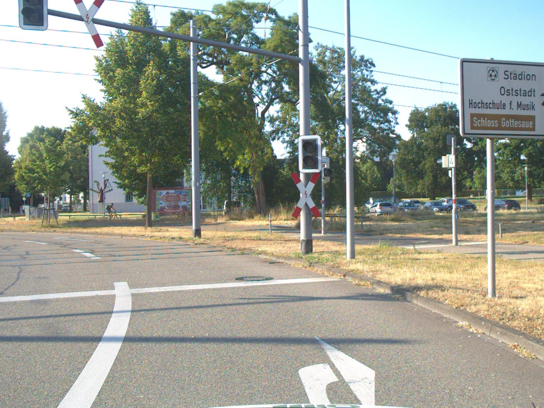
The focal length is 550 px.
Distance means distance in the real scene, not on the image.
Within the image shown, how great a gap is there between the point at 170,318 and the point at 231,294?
77.0 inches

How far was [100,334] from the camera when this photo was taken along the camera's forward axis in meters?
6.63

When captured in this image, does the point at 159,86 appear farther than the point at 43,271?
Yes

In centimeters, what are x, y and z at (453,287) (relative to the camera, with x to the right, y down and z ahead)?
(292, 128, 878)

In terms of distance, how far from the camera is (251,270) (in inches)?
496

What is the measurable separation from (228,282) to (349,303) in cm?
325

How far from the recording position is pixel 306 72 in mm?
15375

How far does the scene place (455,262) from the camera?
41.0ft

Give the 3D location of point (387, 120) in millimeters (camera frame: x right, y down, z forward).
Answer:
(8866, -6127, 41849)

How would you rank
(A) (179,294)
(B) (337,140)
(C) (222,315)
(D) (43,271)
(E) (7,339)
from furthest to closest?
(B) (337,140) > (D) (43,271) > (A) (179,294) > (C) (222,315) > (E) (7,339)

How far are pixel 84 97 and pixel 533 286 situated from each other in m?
26.4

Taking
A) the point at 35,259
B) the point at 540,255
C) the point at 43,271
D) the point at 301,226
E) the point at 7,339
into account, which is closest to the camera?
the point at 7,339

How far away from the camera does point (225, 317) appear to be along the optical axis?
7.38 m

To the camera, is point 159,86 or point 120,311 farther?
point 159,86

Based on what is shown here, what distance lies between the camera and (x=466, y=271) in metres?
10.9

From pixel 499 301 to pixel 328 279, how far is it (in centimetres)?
398

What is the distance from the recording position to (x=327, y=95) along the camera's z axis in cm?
4107

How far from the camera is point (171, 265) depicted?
1397 centimetres

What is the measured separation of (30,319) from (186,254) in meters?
9.32

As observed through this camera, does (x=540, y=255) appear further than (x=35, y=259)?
No

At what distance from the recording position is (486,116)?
806cm

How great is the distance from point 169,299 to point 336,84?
36.5m

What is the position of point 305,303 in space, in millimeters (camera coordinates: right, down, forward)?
(506, 1433, 8258)
